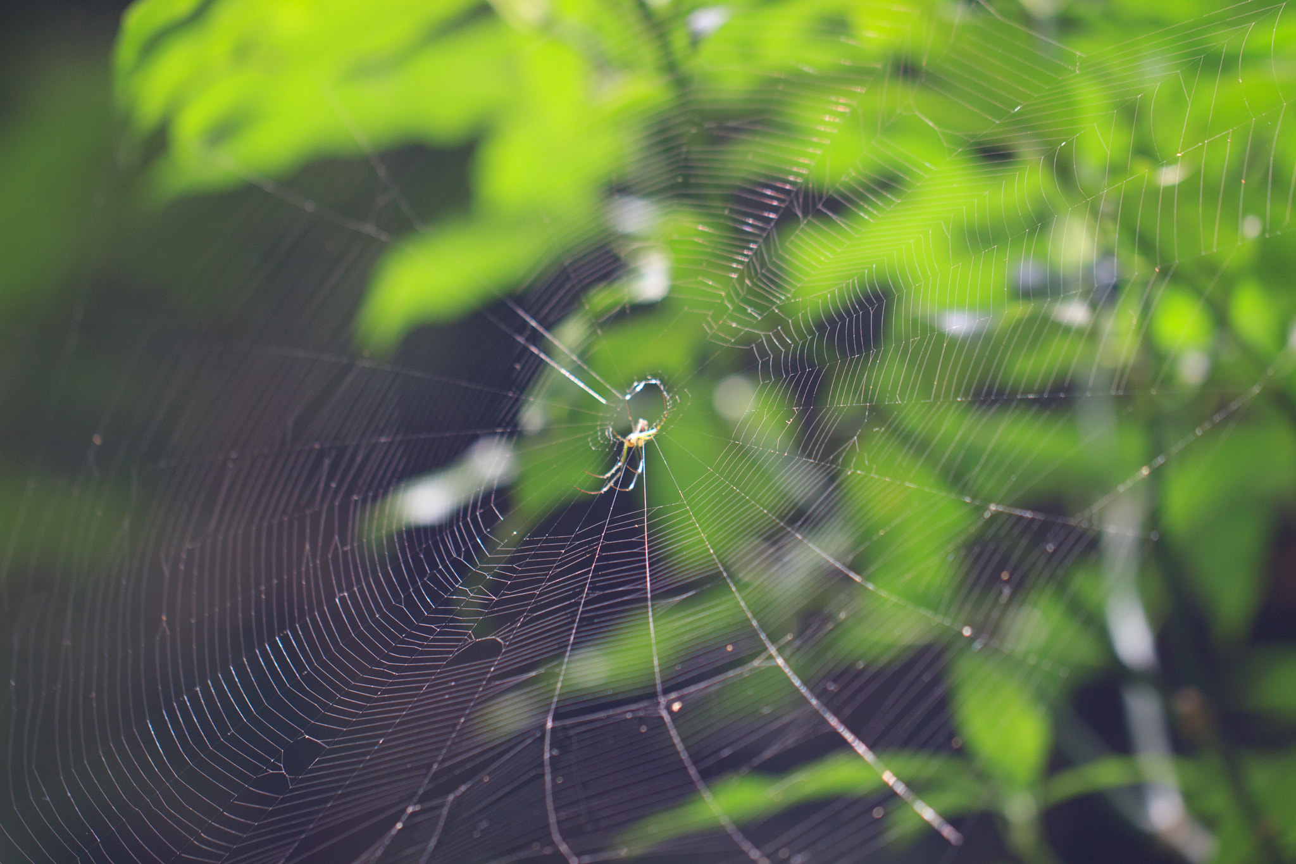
Question: what depth is the green leaf at pixel (x=810, y=788) at
Tell me briefly.
Answer: Roughly 9.0 inches.

Question: please estimate depth for the point at (x=288, y=113)
Tell me briefly.
Answer: Looks like 7.6 inches.

Question: Please determine how far apart the green leaf at pixel (x=810, y=788) and the point at (x=310, y=573) are. Tell me briefly.
Answer: 5.8 inches or so.

Question: What is the depth value of the point at (x=310, y=573)? Answer in a sentence.
Answer: I'd say 9.3 inches.

Question: What is the depth value of the point at (x=1258, y=167)? Answer in a sentence.
Answer: The point at (x=1258, y=167) sits about 8.1 inches away.

